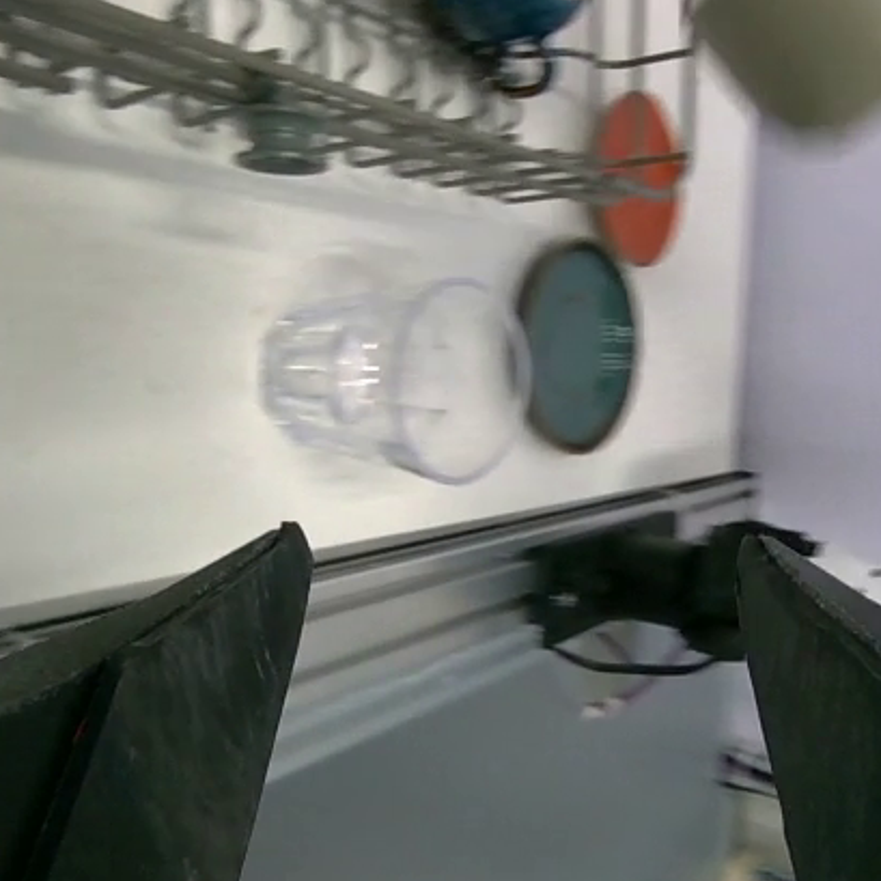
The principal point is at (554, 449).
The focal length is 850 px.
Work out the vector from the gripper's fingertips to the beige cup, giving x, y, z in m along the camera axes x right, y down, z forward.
0.069, -0.117, 0.043

